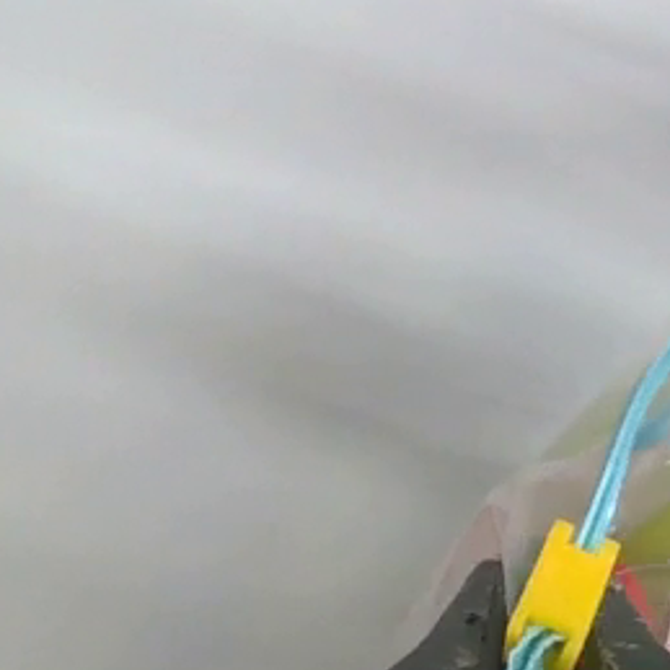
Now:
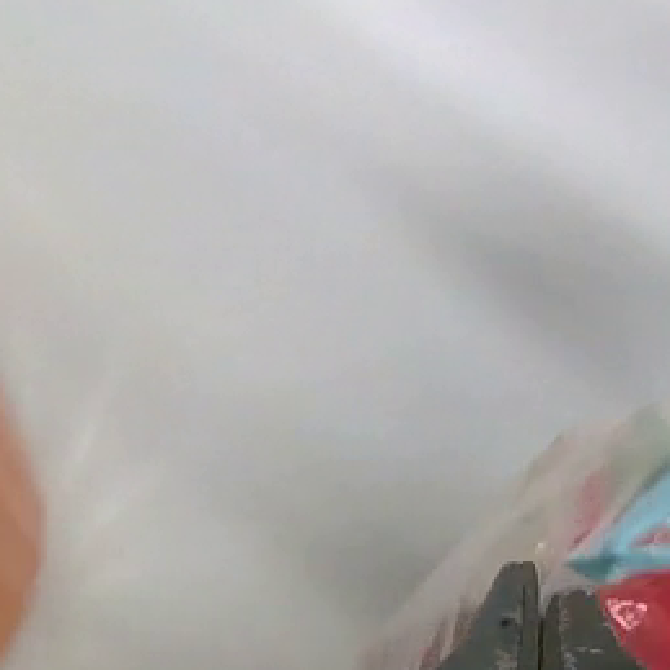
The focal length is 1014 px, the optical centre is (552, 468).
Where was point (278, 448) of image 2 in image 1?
[24, 653]
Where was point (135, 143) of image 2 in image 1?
out of view
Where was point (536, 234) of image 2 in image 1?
[248, 344]
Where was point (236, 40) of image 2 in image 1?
out of view
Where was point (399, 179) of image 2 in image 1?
[87, 330]
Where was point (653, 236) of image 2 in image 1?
[370, 311]
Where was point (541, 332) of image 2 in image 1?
[279, 443]
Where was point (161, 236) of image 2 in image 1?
out of view
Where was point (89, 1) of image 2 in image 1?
out of view
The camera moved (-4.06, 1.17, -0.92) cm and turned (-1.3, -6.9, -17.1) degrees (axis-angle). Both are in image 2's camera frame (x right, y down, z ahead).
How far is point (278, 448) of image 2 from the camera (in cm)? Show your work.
In image 1: (24, 653)
Lens distortion: small
Without the rotation = (24, 653) rotated by (1.3, 6.9, 17.1) degrees = (145, 484)
Parallax in x = 145 - 278 = -133 px
Pixels from centre = 145 - 552 = -407 px
Depth = (focal length * move right - pixels from centre * move ahead) / parallax = (1014 * (-4.06) - (-407) * (-0.92)) / (-133) = (-4116.84 - 374.44) / (-133) = -4491.28 / (-133) = 33.8 cm
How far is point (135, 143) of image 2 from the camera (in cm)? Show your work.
In image 1: out of view, so can't triangulate
Depth by eye: about 35.7 cm
